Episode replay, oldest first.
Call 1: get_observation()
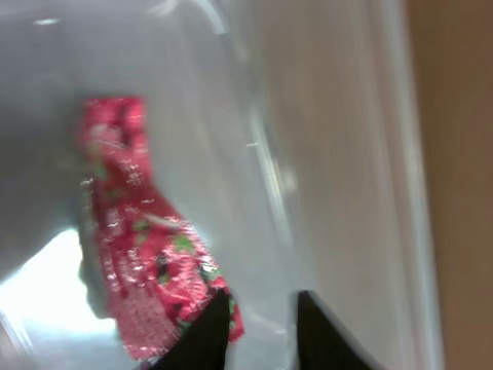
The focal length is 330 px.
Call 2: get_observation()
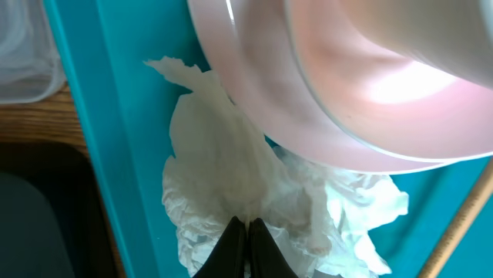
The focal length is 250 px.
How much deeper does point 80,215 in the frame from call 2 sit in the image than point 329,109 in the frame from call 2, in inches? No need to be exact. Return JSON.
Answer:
{"value_in": 2}
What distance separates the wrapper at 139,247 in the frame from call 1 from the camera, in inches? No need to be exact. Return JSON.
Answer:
{"value_in": 6}
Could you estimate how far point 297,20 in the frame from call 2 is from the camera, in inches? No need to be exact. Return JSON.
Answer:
{"value_in": 4}
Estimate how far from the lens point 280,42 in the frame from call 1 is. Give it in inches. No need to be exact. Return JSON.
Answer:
{"value_in": 10}
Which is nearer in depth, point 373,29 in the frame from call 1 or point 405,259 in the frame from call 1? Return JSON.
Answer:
{"value": "point 373,29 in the frame from call 1"}
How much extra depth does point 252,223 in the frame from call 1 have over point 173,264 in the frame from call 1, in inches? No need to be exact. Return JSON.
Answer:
{"value_in": 3}
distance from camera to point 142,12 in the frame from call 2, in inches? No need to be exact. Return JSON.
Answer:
{"value_in": 5}
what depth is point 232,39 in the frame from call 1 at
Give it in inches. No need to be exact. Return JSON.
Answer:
{"value_in": 9}
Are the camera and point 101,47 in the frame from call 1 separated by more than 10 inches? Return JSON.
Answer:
{"value": false}
